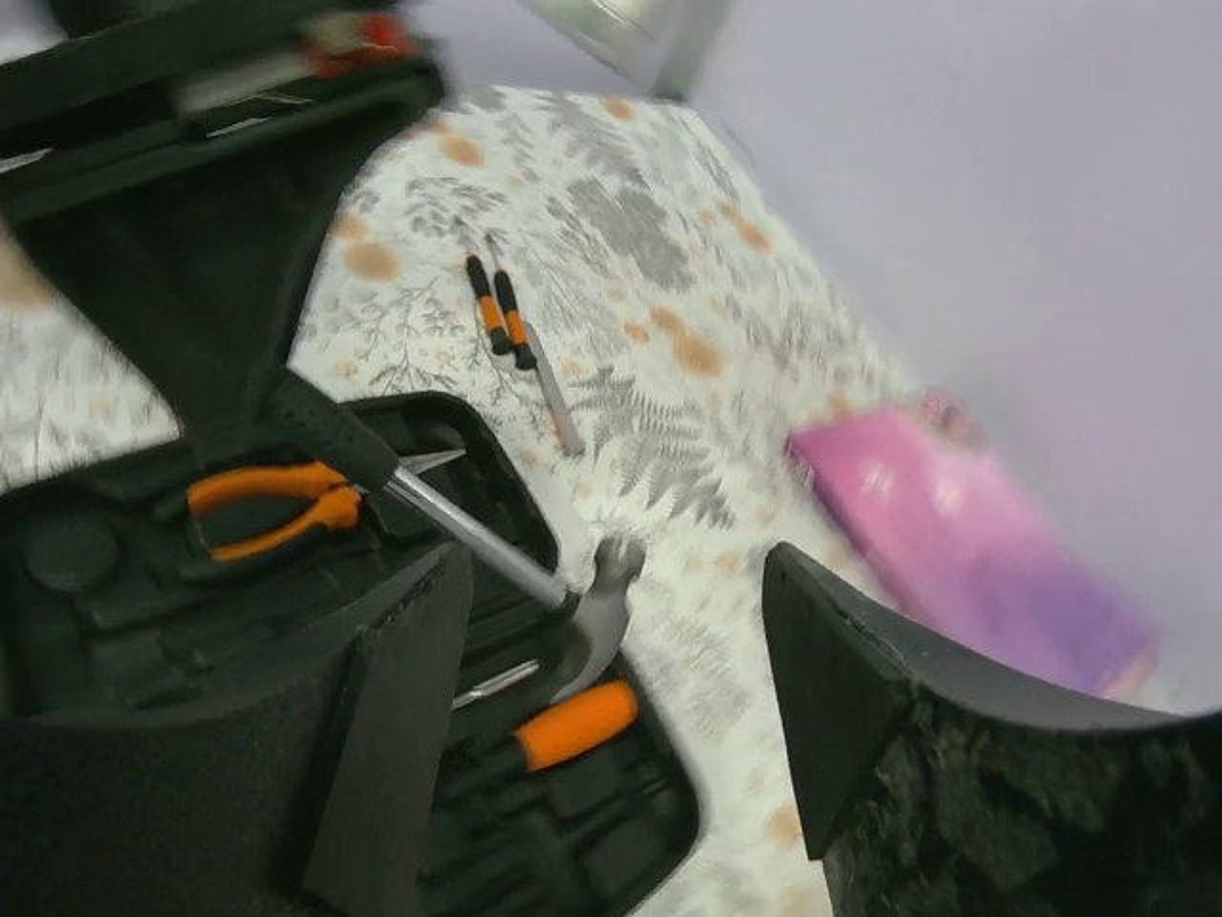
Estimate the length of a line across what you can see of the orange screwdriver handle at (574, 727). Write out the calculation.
True size ≈ 6.5 cm
Edge pixels: (523, 753), (634, 697)
Size in pixels = sqrt((634 - 523)^2 + (753 - 697)^2) = 124 px
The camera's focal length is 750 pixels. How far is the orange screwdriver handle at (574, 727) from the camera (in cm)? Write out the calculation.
Depth = focal length * true size / size in pixels = 750 * 6.5 / 124 = 39.3 cm
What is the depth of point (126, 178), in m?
0.15
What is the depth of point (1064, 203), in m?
0.59
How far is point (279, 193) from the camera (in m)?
0.17
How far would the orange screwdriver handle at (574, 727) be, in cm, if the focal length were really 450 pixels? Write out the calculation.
Depth = focal length * true size / size in pixels = 450 * 6.5 / 124 = 23.6 cm
